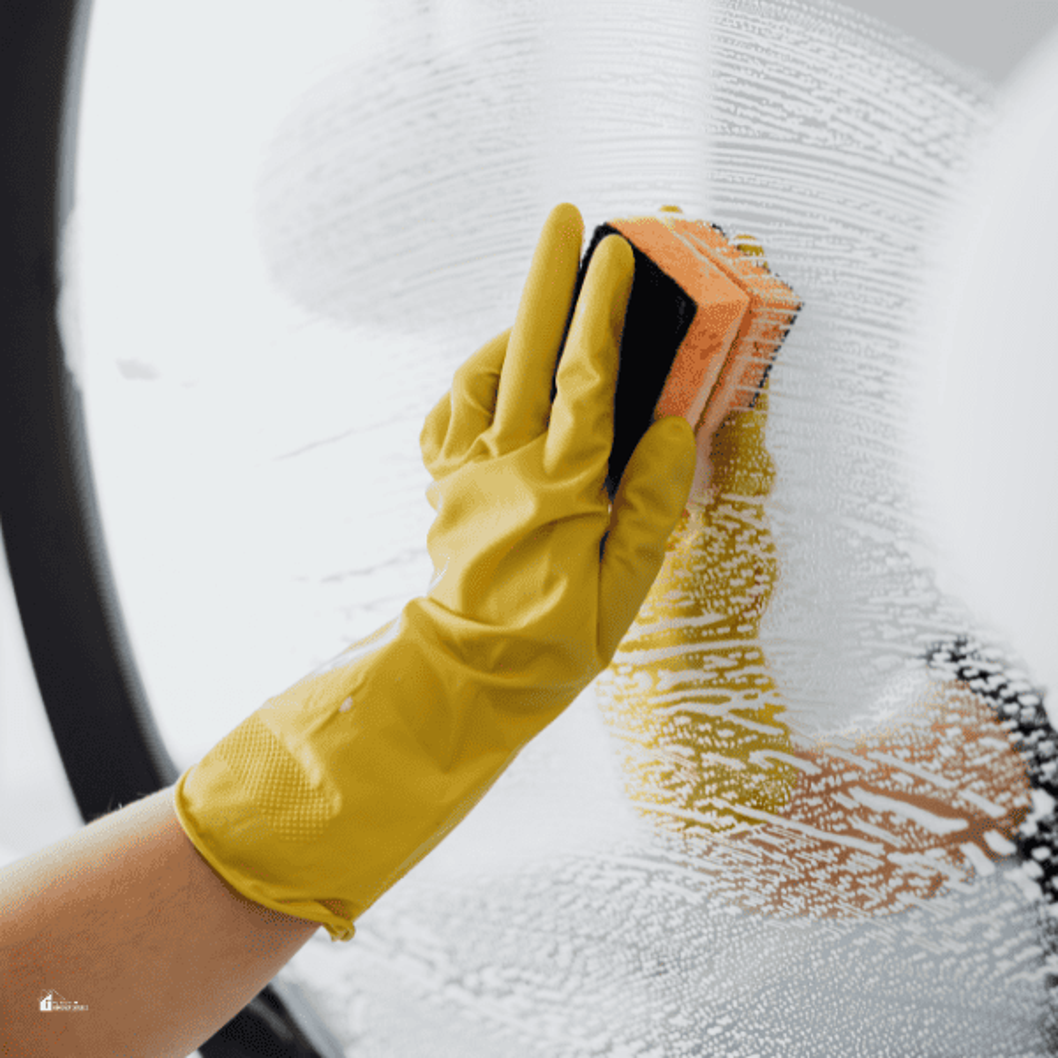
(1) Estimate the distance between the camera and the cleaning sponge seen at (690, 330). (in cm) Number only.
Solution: 28.2
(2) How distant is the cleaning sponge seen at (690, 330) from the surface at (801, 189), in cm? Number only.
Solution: 8.6
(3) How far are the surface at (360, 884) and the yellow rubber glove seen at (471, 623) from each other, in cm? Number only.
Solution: 9.7
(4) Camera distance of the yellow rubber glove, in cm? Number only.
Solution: 29.8
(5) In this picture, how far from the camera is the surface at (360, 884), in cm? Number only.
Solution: 29.7
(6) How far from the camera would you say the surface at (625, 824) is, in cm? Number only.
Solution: 37.1
